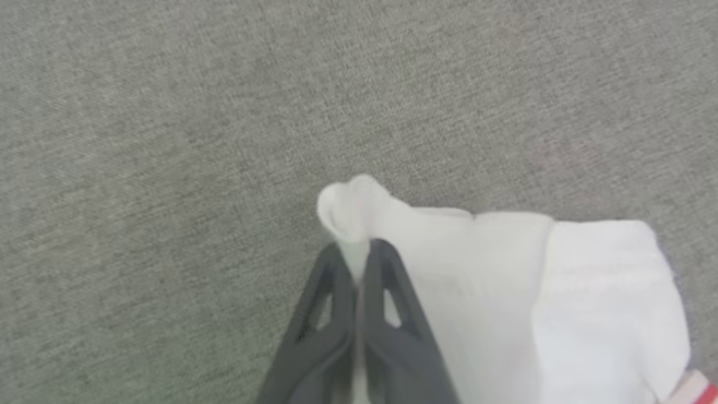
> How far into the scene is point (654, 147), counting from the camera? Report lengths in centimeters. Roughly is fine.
16
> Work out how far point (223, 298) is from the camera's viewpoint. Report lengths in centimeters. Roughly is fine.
14
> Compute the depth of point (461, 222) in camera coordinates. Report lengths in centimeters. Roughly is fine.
14
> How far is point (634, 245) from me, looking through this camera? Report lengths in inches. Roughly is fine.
6
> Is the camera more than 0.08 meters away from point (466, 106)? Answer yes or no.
Yes
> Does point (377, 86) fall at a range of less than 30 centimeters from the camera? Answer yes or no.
Yes
